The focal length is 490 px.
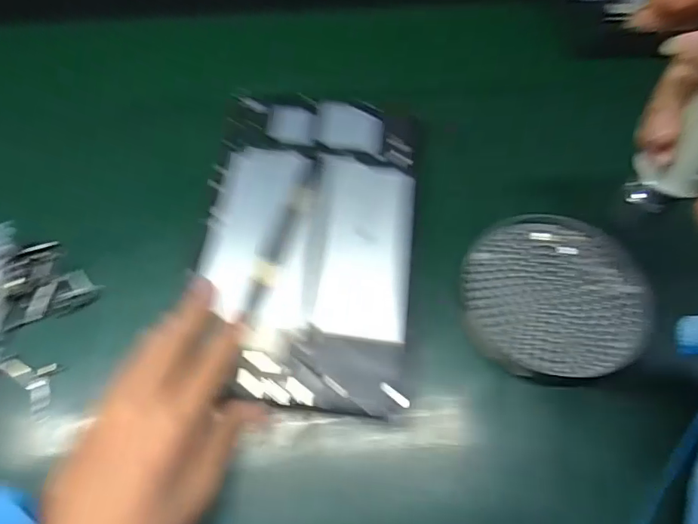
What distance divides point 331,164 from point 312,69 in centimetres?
23.4

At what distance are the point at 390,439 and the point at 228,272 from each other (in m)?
0.153

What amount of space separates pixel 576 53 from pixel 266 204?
34.0 centimetres

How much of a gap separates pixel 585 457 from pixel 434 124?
35.6 centimetres

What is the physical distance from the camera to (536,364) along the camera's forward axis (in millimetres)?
325

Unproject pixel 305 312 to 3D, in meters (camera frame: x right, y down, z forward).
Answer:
(-0.029, 0.034, 0.321)

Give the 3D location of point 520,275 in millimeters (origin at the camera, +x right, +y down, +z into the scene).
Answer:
(119, 10, 350)

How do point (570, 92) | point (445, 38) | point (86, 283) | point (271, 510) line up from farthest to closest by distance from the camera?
point (445, 38), point (570, 92), point (86, 283), point (271, 510)

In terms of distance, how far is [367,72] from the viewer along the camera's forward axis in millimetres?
555

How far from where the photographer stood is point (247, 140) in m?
0.377

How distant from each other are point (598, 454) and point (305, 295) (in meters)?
0.212

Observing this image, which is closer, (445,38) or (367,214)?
(367,214)

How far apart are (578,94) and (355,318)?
32.5 centimetres

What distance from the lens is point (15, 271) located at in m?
0.340

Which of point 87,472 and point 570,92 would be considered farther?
point 570,92

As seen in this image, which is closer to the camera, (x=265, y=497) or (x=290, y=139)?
(x=265, y=497)

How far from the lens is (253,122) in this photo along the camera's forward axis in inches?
15.19

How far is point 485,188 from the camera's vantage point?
50.5cm

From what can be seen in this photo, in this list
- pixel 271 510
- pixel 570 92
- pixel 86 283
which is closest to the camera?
pixel 271 510

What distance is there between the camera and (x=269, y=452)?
0.992 feet

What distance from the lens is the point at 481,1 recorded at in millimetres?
517

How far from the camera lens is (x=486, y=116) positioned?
52.1 centimetres

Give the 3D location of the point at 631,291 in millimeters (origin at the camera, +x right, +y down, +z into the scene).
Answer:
(192, 20, 345)
